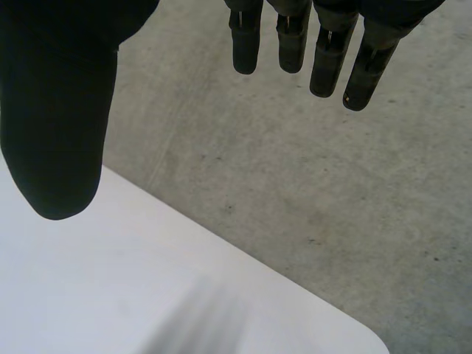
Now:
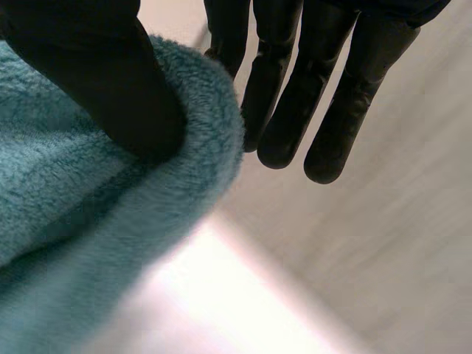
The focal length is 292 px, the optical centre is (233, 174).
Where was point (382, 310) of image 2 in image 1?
[221, 205]
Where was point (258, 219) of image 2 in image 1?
[115, 153]
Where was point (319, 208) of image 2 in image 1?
[165, 133]
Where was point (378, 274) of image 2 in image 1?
[216, 179]
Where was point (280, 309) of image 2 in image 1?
[132, 220]
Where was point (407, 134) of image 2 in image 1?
[223, 59]
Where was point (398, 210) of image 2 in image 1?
[223, 124]
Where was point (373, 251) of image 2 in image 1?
[210, 162]
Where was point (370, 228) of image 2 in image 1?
[206, 143]
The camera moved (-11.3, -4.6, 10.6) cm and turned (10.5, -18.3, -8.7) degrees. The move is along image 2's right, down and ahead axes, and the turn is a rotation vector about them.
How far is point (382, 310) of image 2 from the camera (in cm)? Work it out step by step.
In image 1: (221, 205)
Lens distortion: small
Without the rotation = (221, 205) rotated by (-10.5, 18.3, 8.7) degrees = (308, 268)
Disparity in x = 308 - 382 = -74 px
Pixels from centre = 308 - 233 = 75 px
Depth = (focal length * move right - pixels from centre * move ahead) / disparity = (292 * (-11.3) - 75 * 10.6) / (-74) = (-3299.6 - 795) / (-74) = -4094.6 / (-74) = 55.3 cm
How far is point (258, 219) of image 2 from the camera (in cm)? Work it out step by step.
In image 1: (115, 153)
Lens distortion: small
Without the rotation = (115, 153) rotated by (-10.5, 18.3, 8.7) degrees = (214, 197)
Disparity in x = 214 - 258 = -44 px
Pixels from centre = 214 - 233 = -19 px
Depth = (focal length * move right - pixels from centre * move ahead) / disparity = (292 * (-11.3) - (-19) * 10.6) / (-44) = (-3299.6 - (-201.4)) / (-44) = -3098.2 / (-44) = 70.4 cm
